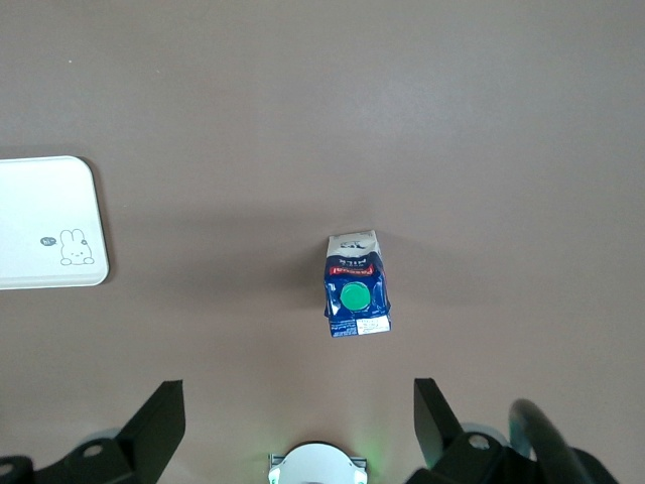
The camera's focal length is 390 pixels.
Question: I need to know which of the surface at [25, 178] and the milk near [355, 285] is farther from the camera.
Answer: the surface at [25, 178]

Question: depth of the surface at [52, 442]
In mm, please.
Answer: approximately 765 mm

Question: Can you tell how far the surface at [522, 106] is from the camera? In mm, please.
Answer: approximately 580 mm

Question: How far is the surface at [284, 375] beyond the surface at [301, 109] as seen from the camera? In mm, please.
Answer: approximately 108 mm

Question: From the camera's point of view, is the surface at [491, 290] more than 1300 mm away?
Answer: no

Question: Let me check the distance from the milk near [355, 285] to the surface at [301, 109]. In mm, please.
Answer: approximately 303 mm

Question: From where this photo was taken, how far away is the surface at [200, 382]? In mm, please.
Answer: approximately 716 mm

